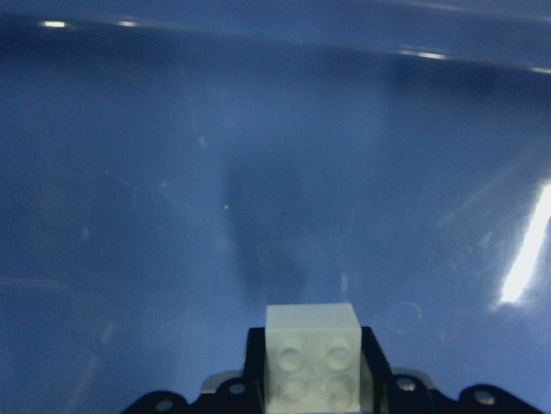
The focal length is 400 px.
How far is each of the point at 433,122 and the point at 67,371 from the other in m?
0.179

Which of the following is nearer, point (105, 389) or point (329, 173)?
point (329, 173)

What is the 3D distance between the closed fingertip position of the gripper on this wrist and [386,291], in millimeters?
42

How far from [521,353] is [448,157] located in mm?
111

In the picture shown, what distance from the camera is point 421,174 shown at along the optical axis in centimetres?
15.5

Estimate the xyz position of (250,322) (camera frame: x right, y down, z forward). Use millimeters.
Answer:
(-12, 48, 170)

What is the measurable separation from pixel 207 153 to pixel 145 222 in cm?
3.5

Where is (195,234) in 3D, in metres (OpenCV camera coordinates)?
(-0.031, 0.010, 0.153)

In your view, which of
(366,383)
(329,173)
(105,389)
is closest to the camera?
(366,383)

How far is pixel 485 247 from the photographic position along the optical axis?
6.67 inches

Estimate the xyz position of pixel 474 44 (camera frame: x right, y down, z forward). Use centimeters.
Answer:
(6.7, -5.6, 13.5)

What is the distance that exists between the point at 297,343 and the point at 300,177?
0.195 feet

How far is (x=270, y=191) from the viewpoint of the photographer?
0.151 metres

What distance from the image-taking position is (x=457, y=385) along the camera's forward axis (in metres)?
0.196

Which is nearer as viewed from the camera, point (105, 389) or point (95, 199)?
point (95, 199)

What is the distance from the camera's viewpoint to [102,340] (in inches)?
6.51

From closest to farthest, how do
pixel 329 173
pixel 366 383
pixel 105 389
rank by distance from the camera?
1. pixel 366 383
2. pixel 329 173
3. pixel 105 389

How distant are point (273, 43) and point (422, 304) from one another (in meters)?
0.125

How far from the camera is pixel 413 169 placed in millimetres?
154

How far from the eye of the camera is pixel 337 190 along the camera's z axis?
0.503 feet

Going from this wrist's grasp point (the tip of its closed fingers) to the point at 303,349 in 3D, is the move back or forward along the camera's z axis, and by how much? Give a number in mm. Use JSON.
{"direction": "back", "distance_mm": 25}

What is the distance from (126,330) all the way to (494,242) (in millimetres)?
159

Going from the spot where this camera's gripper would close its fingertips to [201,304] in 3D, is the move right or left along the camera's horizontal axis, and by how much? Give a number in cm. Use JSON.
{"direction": "left", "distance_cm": 4.4}

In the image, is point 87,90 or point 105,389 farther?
point 105,389

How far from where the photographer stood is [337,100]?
0.463 ft

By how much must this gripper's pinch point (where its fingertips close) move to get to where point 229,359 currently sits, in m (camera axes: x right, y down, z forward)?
(-0.034, 0.009, 0.015)

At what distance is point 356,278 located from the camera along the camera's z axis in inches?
6.61
